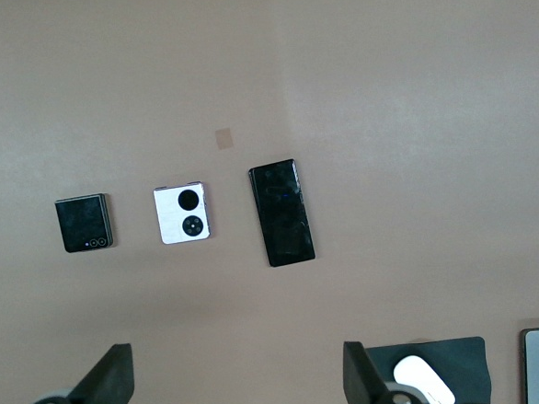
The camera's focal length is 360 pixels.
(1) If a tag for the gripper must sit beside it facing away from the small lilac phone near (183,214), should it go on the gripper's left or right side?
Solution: right
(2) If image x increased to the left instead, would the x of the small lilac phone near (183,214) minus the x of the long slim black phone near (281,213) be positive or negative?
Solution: positive
